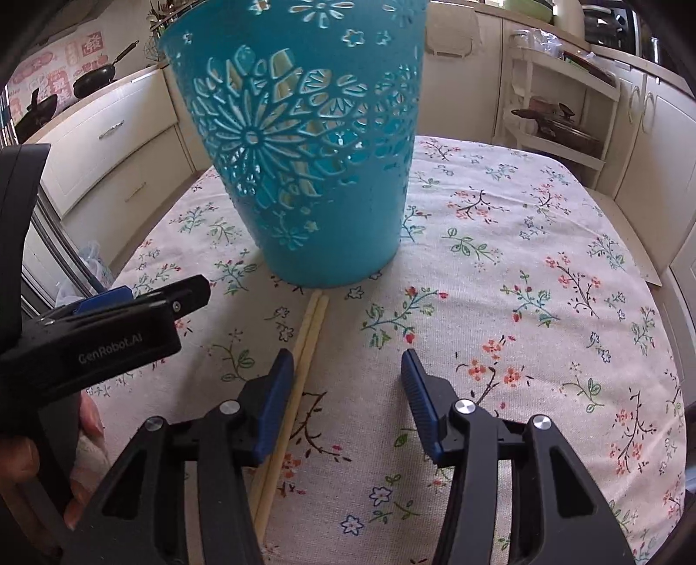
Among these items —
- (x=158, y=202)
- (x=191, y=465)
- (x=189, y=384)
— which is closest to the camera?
(x=191, y=465)

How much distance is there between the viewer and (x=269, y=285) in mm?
169

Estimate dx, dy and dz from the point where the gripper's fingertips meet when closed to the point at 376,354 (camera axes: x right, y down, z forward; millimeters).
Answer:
(13, -4, 3)

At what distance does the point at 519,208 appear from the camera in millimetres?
194

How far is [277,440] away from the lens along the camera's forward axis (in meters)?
0.106

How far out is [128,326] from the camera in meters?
0.069

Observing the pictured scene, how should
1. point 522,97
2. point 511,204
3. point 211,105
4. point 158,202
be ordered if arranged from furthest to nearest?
point 158,202
point 522,97
point 511,204
point 211,105

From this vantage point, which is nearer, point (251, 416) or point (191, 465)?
point (251, 416)

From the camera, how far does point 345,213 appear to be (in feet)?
0.388

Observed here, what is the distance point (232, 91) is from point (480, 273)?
0.541ft

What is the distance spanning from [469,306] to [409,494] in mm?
106

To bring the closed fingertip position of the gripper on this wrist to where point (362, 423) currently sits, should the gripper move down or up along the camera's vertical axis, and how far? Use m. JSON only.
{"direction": "down", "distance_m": 0.024}

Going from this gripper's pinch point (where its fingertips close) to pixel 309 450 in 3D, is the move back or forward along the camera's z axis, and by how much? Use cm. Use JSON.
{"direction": "back", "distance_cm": 2.5}

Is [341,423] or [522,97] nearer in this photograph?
[341,423]

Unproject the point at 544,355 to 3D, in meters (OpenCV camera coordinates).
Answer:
(0.109, 0.036, 0.116)

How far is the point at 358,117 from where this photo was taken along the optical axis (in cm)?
8.2

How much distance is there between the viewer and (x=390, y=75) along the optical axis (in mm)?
74

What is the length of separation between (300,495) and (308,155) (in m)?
0.140

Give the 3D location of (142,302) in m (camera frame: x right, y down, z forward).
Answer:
(-0.078, 0.004, 0.079)

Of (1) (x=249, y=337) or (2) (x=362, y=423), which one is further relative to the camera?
(1) (x=249, y=337)

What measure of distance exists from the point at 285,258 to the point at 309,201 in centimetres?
4.6

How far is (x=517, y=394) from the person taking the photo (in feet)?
0.351

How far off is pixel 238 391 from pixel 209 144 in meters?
0.122

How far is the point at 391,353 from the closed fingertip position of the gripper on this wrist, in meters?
0.021

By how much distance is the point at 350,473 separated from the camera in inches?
3.79

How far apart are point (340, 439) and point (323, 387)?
0.027m

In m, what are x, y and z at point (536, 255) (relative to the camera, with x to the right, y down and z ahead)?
(0.140, -0.027, 0.162)
